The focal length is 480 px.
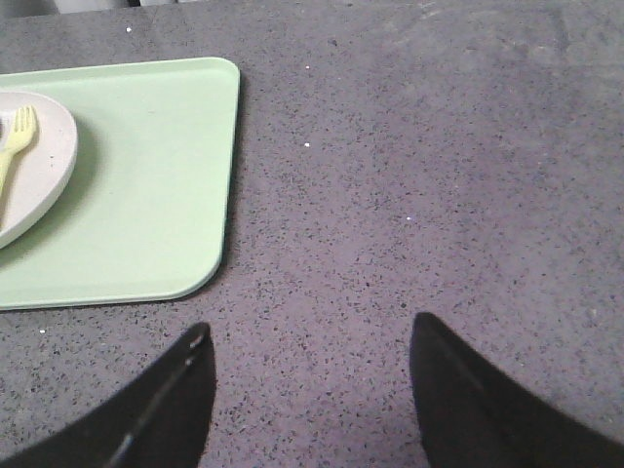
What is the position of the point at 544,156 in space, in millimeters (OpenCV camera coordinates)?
(183, -51, 375)

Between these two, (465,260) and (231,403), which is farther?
(465,260)

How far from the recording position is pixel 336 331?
0.986 ft

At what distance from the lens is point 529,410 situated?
7.3 centimetres

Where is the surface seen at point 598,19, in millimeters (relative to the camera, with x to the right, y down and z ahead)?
(288, -202, 481)

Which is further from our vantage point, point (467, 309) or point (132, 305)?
point (132, 305)

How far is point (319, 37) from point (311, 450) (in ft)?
1.312

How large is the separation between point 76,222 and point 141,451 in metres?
0.341

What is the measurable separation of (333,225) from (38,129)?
29.0 cm

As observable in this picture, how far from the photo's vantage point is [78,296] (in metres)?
0.327

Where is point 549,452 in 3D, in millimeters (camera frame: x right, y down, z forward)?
(31, 29, 62)

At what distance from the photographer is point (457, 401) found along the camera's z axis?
0.273 feet

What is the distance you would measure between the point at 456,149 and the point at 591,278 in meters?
0.138

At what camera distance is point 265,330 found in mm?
305

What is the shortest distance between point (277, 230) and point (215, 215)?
49mm

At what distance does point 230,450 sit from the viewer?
26.4 centimetres

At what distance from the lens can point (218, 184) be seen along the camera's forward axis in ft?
1.254

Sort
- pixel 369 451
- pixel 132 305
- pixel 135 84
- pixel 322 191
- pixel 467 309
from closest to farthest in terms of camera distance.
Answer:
pixel 369 451
pixel 467 309
pixel 132 305
pixel 322 191
pixel 135 84

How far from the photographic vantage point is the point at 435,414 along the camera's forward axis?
96mm

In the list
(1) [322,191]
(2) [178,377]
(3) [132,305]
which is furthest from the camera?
(1) [322,191]

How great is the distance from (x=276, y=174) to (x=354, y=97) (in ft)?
0.375

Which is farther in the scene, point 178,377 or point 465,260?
point 465,260

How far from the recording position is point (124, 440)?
0.222 ft
